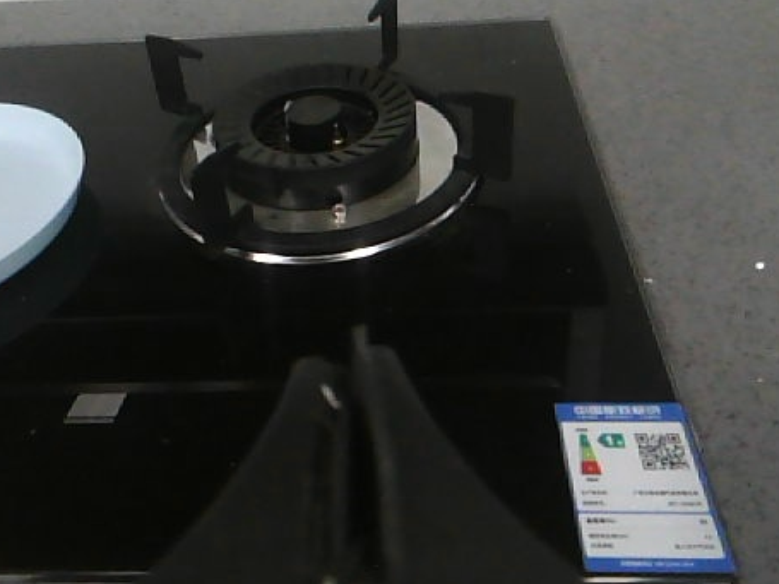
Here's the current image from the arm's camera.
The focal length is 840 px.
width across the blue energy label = 46 mm
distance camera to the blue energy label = 288 mm
